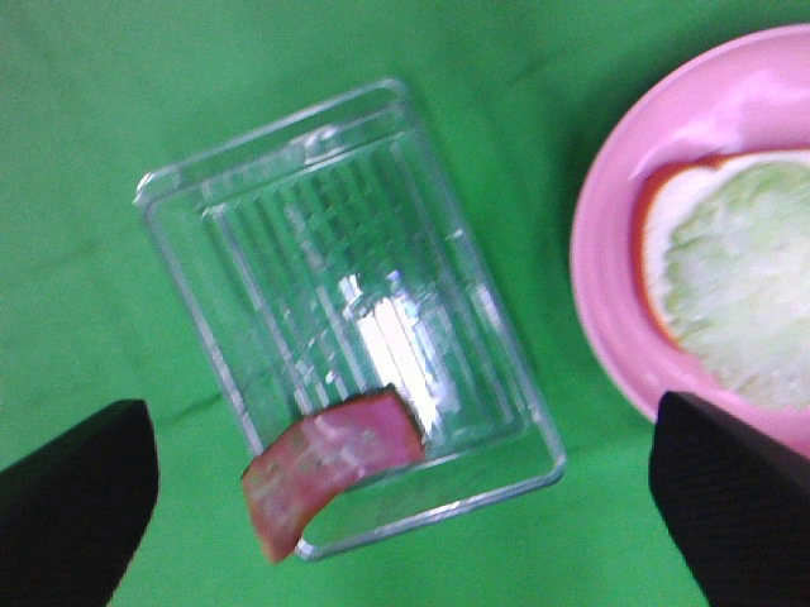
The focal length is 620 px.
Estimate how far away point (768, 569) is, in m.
0.088
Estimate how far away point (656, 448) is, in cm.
12.0
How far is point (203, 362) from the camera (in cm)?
33.6
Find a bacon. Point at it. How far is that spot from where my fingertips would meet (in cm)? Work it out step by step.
Where the fingertips would meet: pixel (402, 439), depth ≈ 12.1 cm
Bacon: pixel (332, 462), depth ≈ 32.9 cm
Forward = object depth − fingertip depth = 32.9 − 12.1 = 20.8 cm
Right of the fingertips ≈ -3.7 cm
Down from the fingertips ≈ 6.6 cm
Distance = √(forward² + right² + down²) = √(20.8² + (-3.7)² + 6.6²) = 22.1 cm
